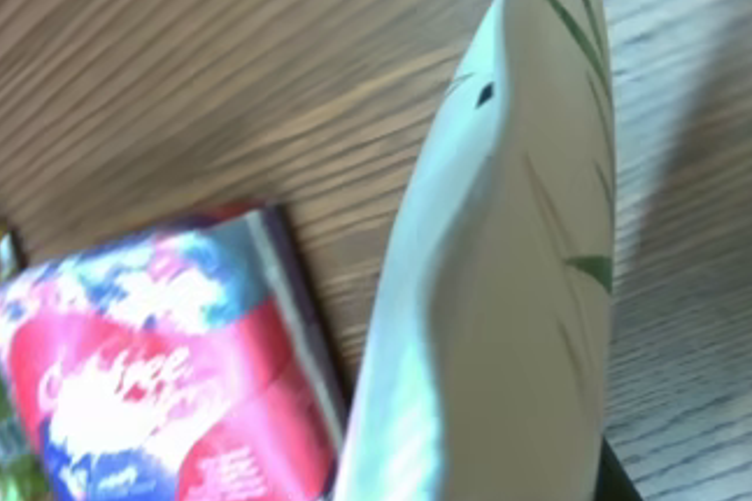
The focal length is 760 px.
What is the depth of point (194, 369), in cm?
27.8
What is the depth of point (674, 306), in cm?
28.3
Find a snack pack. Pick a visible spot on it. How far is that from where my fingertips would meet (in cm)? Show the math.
Where the fingertips would meet: pixel (482, 439), depth ≈ 9.5 cm
Snack pack: pixel (157, 341), depth ≈ 28.1 cm
Forward = object depth - fingertip depth = 28.1 - 9.5 = 18.6 cm
Right of the fingertips ≈ -12.2 cm
Down from the fingertips ≈ 3.2 cm
Distance = sqrt(forward^2 + right^2 + down^2) = sqrt(18.6^2 + (-12.2)^2 + 3.2^2) = 22.5 cm
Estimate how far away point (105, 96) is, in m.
0.346
